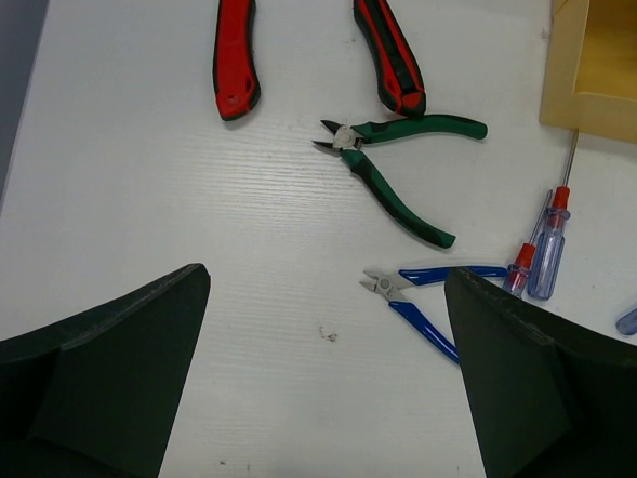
Horizontally, the blue pliers at (385, 284) is offset from the gripper to the right.
The fingertips lie closer to one of the shared yellow drawer at (619, 83) and the green pliers at (349, 138): the green pliers.
Projected onto the approach axis, the distance from the fingertips to the blue pliers at (385, 284) comes to 10.5 centimetres.
